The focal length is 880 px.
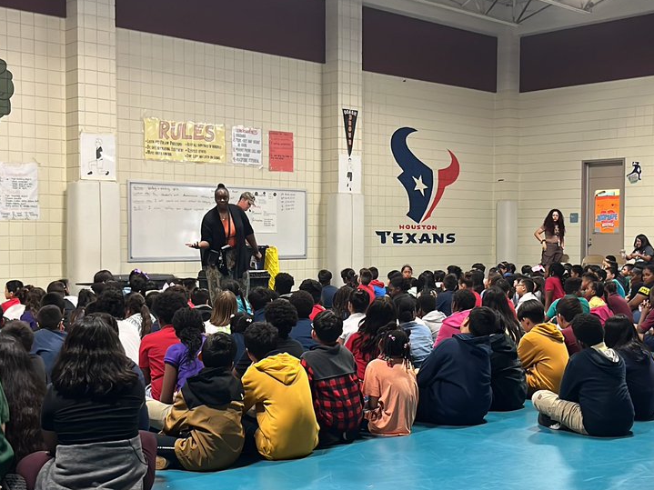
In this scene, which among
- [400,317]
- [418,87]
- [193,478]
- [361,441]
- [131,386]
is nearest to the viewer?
[131,386]

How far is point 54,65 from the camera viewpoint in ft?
38.4

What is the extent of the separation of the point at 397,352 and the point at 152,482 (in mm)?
1950

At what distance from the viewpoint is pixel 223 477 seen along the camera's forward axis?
4.66m

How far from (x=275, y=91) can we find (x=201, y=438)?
32.8ft

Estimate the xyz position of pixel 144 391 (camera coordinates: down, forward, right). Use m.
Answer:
(0.67, 4.06, -0.84)

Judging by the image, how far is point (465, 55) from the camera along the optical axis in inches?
670

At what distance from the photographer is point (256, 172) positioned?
13.8m

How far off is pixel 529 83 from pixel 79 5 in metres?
9.23

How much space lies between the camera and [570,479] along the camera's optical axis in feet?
15.0

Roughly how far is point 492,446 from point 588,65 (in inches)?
495

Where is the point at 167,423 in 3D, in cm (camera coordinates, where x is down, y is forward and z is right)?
(97, 481, -87)

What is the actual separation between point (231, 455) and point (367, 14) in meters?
11.8

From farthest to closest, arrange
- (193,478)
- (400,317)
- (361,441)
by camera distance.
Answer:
(400,317) > (361,441) > (193,478)

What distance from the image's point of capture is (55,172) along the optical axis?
38.4 ft

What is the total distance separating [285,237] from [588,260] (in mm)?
5550

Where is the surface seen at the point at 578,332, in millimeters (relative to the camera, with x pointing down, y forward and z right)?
(544, 5410, 1570)

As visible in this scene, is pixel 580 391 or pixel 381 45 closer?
pixel 580 391

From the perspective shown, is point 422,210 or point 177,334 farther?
point 422,210

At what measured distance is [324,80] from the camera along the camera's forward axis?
581 inches

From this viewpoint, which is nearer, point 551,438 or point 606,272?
point 551,438

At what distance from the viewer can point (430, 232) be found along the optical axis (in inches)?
646

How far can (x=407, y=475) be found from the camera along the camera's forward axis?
15.3 ft
